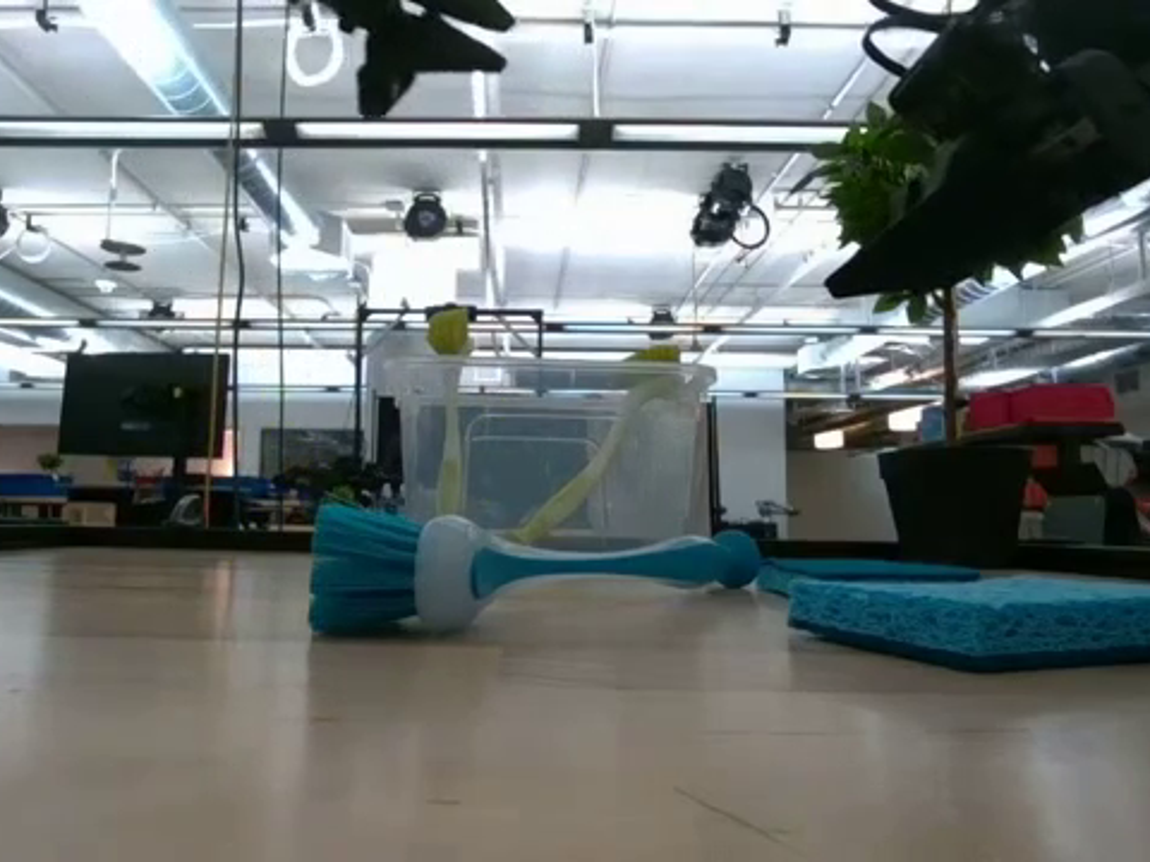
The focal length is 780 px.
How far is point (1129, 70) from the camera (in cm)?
29.5
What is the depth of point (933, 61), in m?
0.372
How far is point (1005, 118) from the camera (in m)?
0.363
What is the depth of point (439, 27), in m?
0.506
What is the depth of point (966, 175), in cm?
35.9
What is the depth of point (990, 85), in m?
0.367
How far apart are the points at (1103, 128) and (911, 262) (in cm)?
8.8
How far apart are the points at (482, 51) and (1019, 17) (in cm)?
29.0
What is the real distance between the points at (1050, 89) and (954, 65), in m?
0.054
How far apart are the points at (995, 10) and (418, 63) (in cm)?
31.5
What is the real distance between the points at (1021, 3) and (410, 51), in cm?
32.8
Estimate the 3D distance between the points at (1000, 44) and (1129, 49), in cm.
13.5
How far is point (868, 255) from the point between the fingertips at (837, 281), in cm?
1.9
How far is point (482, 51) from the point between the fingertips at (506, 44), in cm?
2.1
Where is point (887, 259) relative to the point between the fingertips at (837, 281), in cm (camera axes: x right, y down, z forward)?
1.7, -0.7, -1.6
